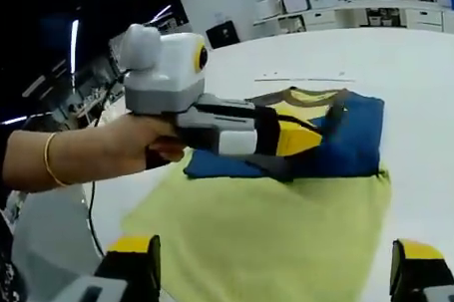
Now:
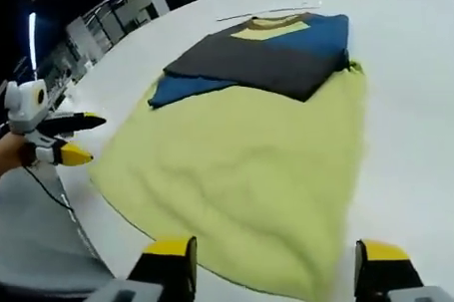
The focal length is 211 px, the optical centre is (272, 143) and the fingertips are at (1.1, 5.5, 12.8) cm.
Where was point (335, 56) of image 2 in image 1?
[367, 157]
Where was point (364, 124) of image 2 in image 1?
[379, 240]
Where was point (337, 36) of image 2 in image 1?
[372, 129]
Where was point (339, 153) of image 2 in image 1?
[351, 267]
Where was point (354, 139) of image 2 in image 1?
[367, 254]
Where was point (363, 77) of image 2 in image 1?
[389, 186]
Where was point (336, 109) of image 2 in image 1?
[358, 219]
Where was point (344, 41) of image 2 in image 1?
[378, 137]
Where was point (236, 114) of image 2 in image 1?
[265, 211]
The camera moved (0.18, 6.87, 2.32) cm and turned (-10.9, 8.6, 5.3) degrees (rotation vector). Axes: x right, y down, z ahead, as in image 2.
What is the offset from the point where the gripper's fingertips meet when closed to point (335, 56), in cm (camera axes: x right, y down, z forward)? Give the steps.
Match in image 1: (367, 157)
Lens distortion: too large to triangulate
Depth ≈ 23.7 cm
Right of the camera ≈ 7.9 cm
Down from the camera ≈ -10.8 cm
Offset = (right, down, depth) − fingertips = (7.9, -10.8, 23.7) − (1.1, 5.5, 12.8) = (6.8, -16.3, 10.9) cm
Between the fingers? no
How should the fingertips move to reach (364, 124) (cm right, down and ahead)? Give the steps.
Match in image 1: (379, 240)
Lens distortion: too large to triangulate
Depth ≈ 17.3 cm
Right of the camera ≈ 8.2 cm
Down from the camera ≈ -1.7 cm
Offset = (right, down, depth) − fingertips = (8.2, -1.7, 17.3) − (1.1, 5.5, 12.8) = (7.1, -7.2, 4.5) cm
Between the fingers? no
